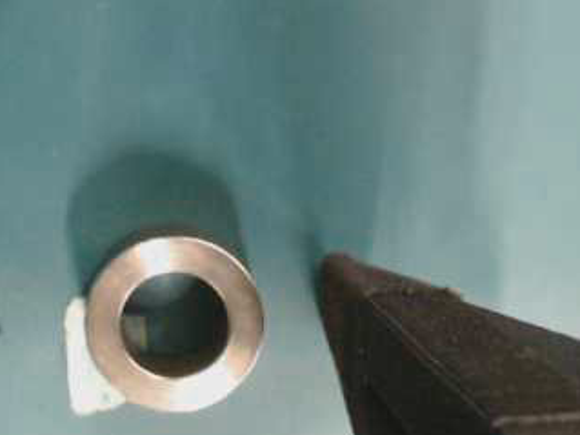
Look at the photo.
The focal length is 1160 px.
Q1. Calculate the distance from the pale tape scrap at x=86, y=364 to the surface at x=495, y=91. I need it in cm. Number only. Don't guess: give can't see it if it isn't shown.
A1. 6.7

